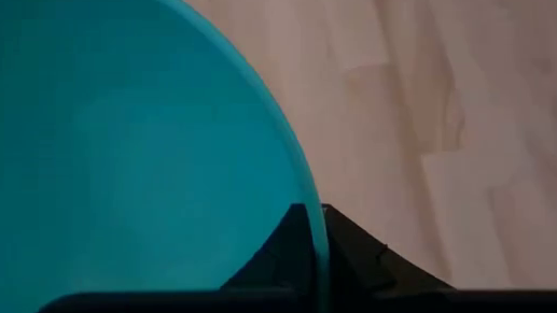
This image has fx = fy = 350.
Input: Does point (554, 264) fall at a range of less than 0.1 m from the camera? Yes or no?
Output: No
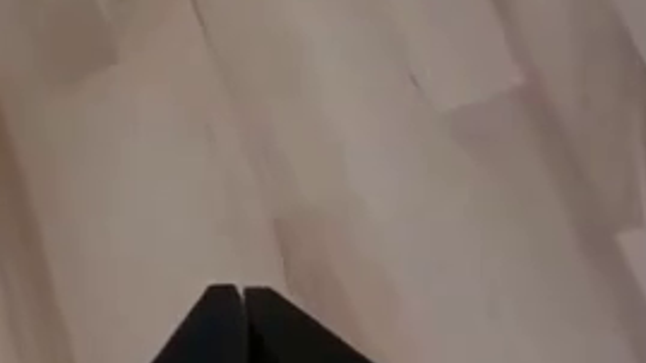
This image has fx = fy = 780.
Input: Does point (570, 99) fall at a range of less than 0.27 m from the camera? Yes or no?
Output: No
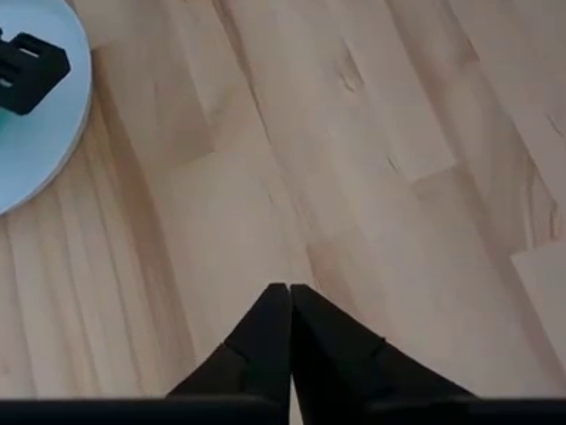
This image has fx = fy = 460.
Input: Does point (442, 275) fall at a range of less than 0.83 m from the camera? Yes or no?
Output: Yes
